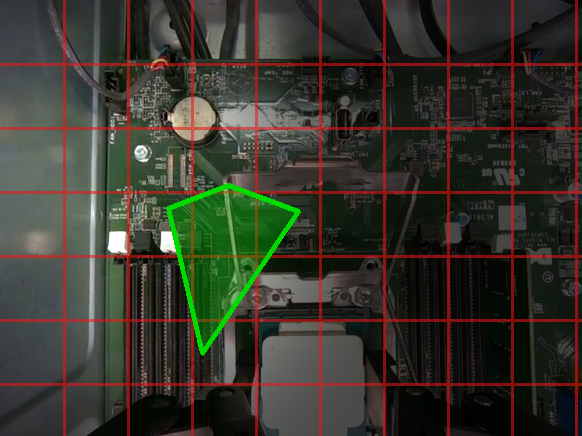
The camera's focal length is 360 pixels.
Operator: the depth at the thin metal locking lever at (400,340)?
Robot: Close to 15.1 cm.
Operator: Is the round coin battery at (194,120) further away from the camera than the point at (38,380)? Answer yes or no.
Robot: yes
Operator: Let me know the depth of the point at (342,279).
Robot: About 15.2 cm.
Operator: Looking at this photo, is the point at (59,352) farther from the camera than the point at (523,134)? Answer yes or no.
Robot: no
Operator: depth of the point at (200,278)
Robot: I'd say 15.7 cm.
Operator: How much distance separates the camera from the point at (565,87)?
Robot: I'd say 16.9 cm.
